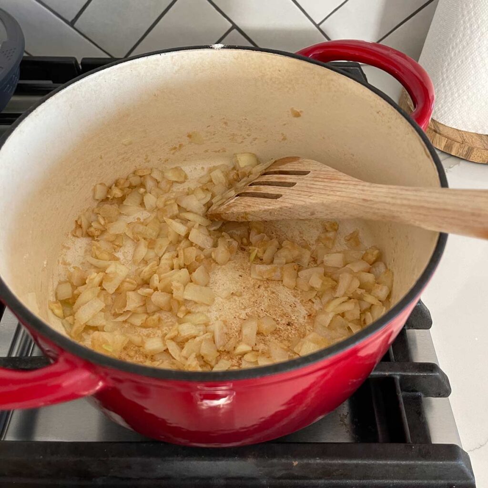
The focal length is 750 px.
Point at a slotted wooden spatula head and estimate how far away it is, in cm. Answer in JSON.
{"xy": [283, 192], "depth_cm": 45.3}
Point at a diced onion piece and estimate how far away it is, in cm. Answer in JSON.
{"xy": [108, 343], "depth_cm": 44.4}
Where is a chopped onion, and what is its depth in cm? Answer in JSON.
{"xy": [249, 330], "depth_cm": 45.6}
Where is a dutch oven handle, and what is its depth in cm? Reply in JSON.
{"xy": [386, 64], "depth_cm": 45.0}
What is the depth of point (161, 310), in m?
0.48
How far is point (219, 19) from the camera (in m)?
0.55
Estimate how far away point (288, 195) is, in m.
0.45
